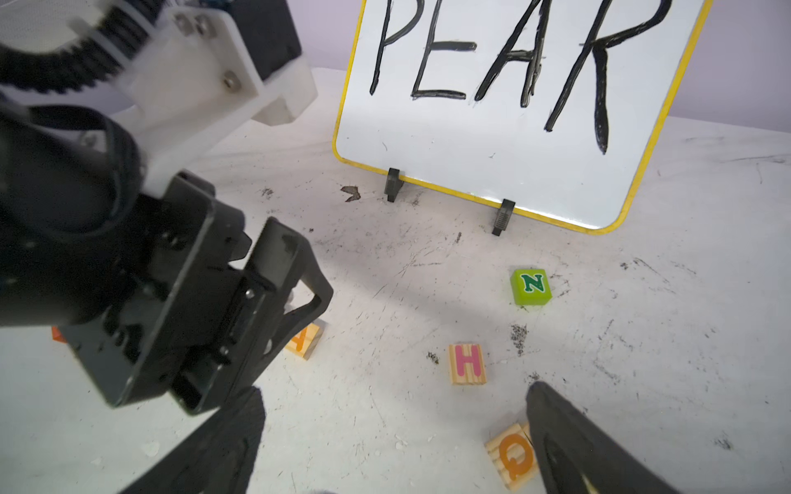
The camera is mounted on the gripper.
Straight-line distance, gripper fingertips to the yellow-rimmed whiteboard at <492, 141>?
292 mm.
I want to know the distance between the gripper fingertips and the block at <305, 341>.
192 mm.
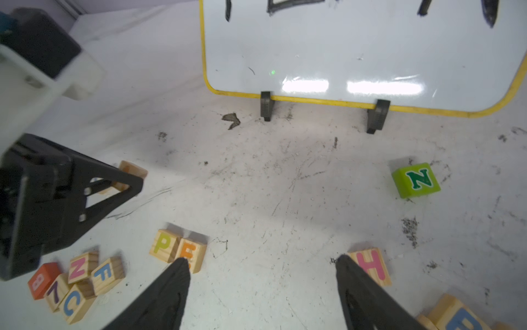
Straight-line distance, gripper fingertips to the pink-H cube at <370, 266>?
145 mm.
